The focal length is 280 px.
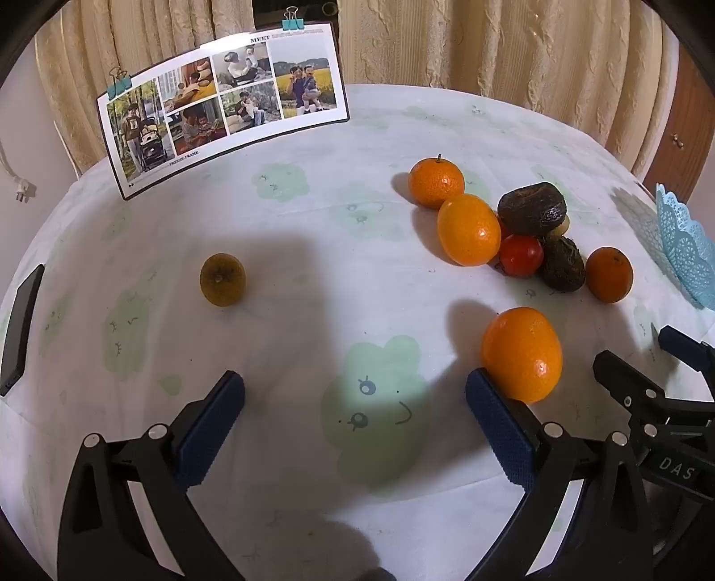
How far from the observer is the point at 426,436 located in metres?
0.099

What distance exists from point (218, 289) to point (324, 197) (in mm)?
106

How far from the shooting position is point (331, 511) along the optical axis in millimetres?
82

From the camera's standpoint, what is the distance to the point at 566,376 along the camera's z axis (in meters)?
0.109

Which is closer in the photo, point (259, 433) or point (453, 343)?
point (259, 433)

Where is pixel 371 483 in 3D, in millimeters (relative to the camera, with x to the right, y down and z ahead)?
(6, 74, 89)

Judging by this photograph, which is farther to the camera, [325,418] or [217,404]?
[325,418]

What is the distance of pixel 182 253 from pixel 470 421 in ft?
0.660

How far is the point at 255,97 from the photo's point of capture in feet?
0.780

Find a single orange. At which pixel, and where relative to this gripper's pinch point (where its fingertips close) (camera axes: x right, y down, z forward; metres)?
(522, 353), offset (0.064, -0.012, -0.042)

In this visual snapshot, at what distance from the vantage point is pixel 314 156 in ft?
0.774

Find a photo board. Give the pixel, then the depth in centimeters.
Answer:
[224, 112], 23.2 centimeters

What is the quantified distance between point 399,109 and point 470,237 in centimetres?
30.2

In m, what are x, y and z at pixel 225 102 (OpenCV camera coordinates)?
(-0.144, -0.214, 0.225)

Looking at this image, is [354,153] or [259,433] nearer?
[259,433]

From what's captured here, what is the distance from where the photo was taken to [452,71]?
506 mm

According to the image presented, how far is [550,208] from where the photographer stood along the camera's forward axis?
11.2 centimetres

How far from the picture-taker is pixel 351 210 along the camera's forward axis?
18.2 centimetres

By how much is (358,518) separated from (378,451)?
0.030 m
